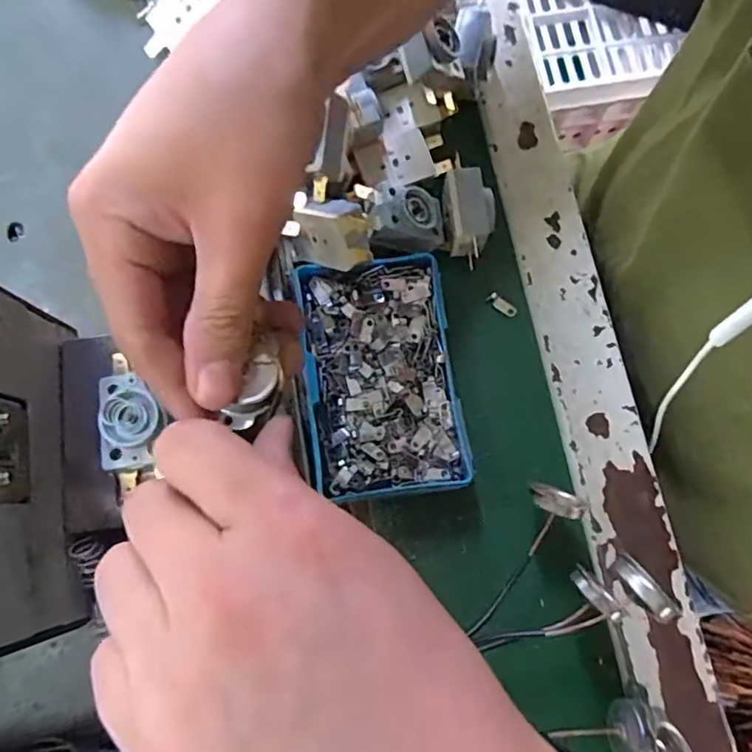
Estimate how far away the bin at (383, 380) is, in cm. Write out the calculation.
Endpoints: (370, 262), (400, 495)
True size: about 11.5 cm
Apparent size = sqrt((400 - 370)^2 + (495 - 262)^2) = 235 px
Focal length: about 580 px
Distance = focal length * true size / apparent size = 580 * 11.5 / 235 = 28.4 cm
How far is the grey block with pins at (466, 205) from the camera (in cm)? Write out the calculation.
Endpoints: (471, 167), (471, 269)
True size: about 5.3 cm
Apparent size = 269 - 167 = 102 px
Distance = focal length * true size / apparent size = 580 * 5.3 / 102 = 30.1 cm
